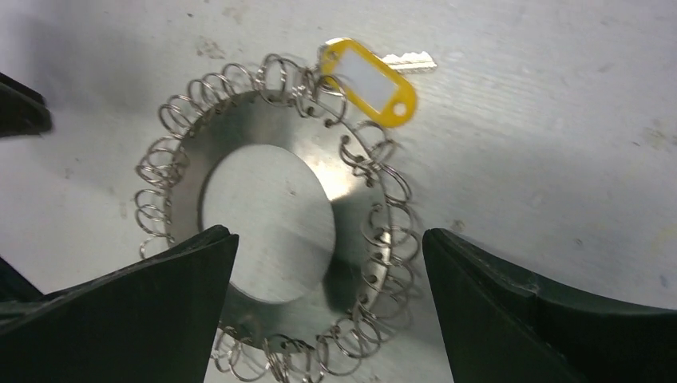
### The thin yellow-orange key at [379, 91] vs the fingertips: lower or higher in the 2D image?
The thin yellow-orange key at [379, 91] is higher in the 2D image.

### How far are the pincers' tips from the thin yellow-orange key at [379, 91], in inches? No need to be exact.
From the end effector fingertips to the thin yellow-orange key at [379, 91] it is 3 inches.

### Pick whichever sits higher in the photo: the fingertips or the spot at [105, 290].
The fingertips are higher in the photo.

